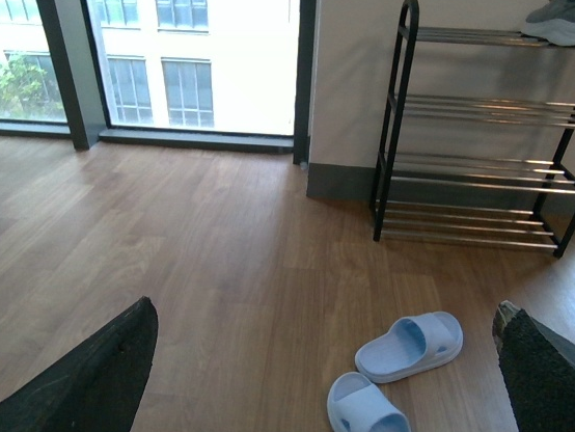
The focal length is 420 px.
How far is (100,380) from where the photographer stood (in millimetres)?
73

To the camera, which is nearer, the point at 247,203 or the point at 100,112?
the point at 247,203

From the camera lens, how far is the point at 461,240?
40.45 inches

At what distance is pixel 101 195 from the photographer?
1.199m

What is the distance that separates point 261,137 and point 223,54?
1.135 feet

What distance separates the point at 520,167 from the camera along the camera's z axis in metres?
1.168

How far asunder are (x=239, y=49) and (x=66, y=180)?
78.3cm

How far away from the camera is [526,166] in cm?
116.4

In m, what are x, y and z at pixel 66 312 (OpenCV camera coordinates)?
(-0.429, 0.187, 0.793)

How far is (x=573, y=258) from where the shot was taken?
995 mm

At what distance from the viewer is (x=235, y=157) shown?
1464 millimetres

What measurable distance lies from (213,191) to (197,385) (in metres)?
0.670

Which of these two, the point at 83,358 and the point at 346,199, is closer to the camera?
the point at 83,358

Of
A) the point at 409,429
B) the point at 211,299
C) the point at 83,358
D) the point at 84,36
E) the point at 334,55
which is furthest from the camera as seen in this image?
the point at 84,36

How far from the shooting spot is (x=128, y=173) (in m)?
1.328

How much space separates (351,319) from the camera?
789mm

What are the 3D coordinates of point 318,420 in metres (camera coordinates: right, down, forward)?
(0.047, 0.311, 0.622)

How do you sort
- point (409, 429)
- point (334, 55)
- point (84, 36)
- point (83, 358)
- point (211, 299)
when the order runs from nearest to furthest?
point (83, 358), point (409, 429), point (211, 299), point (334, 55), point (84, 36)

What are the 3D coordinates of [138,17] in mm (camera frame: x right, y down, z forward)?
(-562, -750, 1566)

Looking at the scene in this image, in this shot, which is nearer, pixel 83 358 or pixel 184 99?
pixel 83 358

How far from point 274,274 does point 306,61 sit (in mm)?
716

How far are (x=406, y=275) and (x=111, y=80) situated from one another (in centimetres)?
142.7

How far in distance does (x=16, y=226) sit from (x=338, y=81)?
91.6cm
